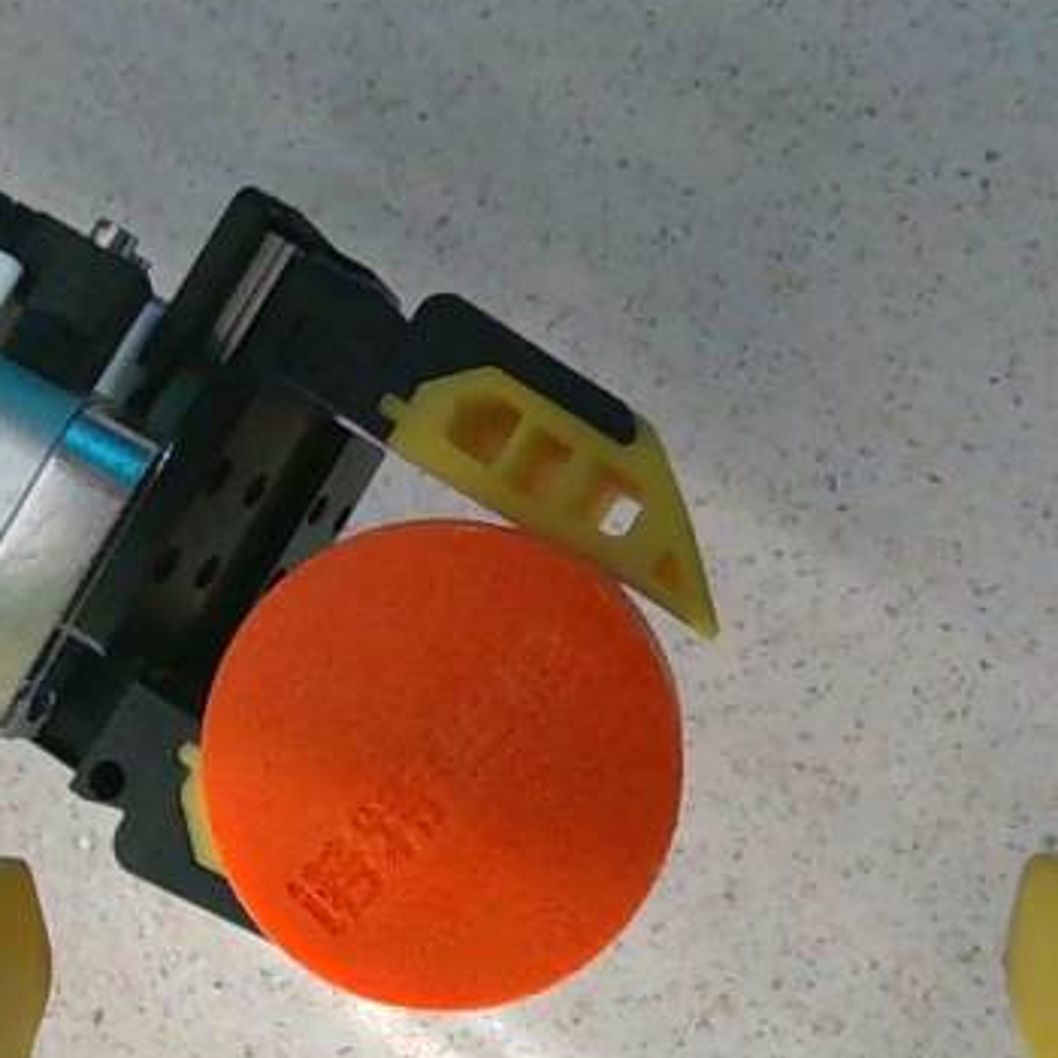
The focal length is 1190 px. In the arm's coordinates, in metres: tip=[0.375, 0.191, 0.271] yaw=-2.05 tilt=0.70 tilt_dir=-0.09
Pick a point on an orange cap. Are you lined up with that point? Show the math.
Orange cap: pixel (445, 736)
Going straight down, the gripper lands at: (606, 865)
Error right in the image ≈ -0.015 m
Error up in the image ≈ 0.013 m
Image right, in the arm's axes = (cos(yaw), sin(yaw)) = (cos(-2.05), sin(-2.05)) = (-0.461, -0.887)
Image up, in the arm's axes = (-sin(yaw), cos(yaw)) = (0.887, -0.461)
Move = error right · image right + error up · image up = -0.015 · (-0.461, -0.887) + 0.013 · (0.887, -0.461) = (0.018, 0.007) m
New position = tip + move = (0.375, 0.191) + (0.018, 0.007) = (0.393, 0.198) m
Distance to move = √(0.018² + 0.007²) = 0.019 m
Lined up (within 0.02 m)? 0.019 < 0.02, so yes
